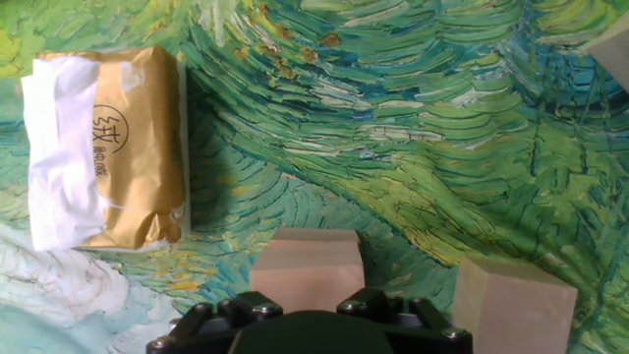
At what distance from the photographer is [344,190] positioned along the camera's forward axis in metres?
0.344

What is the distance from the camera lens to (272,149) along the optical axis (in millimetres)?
346

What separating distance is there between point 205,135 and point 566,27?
28.7 cm

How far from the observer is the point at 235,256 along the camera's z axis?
34.8 centimetres

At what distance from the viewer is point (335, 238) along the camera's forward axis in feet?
0.989

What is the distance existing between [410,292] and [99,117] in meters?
0.254

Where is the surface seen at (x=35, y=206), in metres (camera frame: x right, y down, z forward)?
(-0.191, 0.023, 0.302)

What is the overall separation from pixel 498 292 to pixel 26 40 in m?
0.394

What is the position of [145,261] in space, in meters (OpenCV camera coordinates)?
(-0.135, 0.069, 0.350)

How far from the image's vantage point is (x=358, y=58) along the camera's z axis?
342mm

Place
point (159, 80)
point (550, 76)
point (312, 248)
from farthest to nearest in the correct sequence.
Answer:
point (550, 76) > point (159, 80) > point (312, 248)

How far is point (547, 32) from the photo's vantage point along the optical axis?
1.106 feet

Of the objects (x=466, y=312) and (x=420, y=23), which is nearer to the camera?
(x=466, y=312)

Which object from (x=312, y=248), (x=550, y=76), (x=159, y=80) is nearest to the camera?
(x=312, y=248)

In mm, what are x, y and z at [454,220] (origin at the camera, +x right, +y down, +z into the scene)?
(104, 37, 339)

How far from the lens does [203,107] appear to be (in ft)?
1.136

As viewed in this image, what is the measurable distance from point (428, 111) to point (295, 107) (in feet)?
0.338

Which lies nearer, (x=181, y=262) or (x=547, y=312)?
(x=547, y=312)

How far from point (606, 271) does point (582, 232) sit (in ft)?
0.117

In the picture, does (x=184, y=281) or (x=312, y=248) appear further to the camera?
(x=184, y=281)

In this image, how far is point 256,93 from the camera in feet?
1.134

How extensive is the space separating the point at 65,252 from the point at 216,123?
0.516 feet

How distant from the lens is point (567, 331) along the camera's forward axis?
0.282 meters
